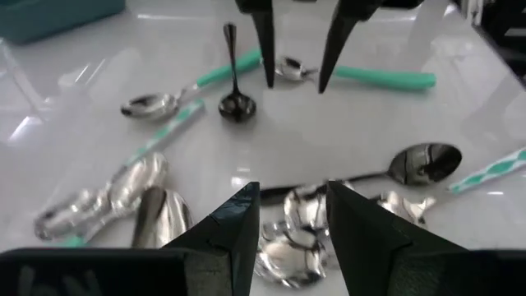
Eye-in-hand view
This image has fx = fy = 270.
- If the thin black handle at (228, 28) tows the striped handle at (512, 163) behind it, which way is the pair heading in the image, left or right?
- Left
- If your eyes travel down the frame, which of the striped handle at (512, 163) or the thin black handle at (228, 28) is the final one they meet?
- The striped handle
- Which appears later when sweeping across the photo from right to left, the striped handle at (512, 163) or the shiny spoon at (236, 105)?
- The shiny spoon
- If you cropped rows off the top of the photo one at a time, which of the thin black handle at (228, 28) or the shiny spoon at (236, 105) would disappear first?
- The thin black handle
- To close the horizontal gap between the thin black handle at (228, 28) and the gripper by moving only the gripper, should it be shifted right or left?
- Left
